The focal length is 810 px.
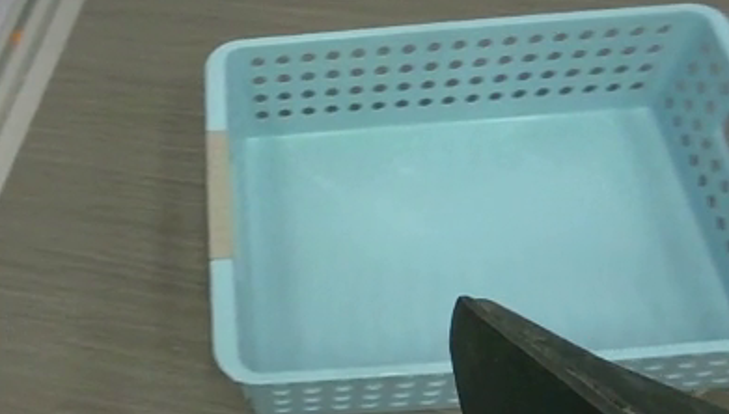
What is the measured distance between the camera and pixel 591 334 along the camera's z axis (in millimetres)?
468

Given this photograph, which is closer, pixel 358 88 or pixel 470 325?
pixel 470 325

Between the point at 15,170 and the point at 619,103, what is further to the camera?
the point at 619,103

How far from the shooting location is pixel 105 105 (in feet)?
1.78

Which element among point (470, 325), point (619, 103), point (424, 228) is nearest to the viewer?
point (470, 325)

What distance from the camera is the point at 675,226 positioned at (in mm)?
510

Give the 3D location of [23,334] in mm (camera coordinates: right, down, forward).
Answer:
(-199, 75, 446)

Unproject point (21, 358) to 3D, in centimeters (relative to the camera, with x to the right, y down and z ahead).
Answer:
(-19.7, 8.8, 43.8)

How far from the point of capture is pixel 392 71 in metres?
0.50

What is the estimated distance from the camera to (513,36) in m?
0.49

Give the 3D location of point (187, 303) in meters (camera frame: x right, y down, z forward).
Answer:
(-0.105, 0.057, 0.465)

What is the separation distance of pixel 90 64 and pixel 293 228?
20.5cm

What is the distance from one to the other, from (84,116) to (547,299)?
1.053 ft

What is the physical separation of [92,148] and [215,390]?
0.19 metres

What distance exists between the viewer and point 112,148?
0.52 m

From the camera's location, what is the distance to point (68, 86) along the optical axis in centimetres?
54.9

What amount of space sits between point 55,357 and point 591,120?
0.37 metres

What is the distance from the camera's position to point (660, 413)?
0.312ft

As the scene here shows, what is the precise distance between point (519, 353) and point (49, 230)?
42.5cm

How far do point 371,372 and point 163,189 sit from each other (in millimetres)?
213

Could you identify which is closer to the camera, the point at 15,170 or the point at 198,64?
the point at 15,170

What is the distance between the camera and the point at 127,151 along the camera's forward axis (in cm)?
52.1

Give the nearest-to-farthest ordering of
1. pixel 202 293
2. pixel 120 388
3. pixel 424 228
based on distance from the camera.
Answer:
pixel 120 388 → pixel 202 293 → pixel 424 228
